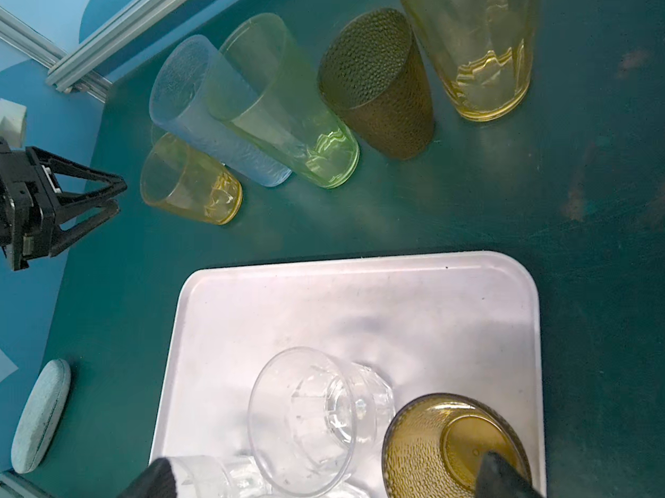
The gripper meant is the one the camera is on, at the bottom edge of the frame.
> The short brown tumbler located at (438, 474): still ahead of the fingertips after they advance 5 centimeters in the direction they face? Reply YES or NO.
YES.
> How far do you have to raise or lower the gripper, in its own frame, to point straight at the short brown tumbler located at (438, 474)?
13.6 centimeters down.
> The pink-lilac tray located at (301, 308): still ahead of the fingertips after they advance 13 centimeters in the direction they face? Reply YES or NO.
YES.
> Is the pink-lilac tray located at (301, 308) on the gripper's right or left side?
Left.
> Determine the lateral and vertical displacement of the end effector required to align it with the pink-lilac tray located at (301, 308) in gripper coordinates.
1.2 centimeters left, then 10.4 centimeters down.
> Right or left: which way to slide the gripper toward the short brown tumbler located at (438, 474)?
Right.
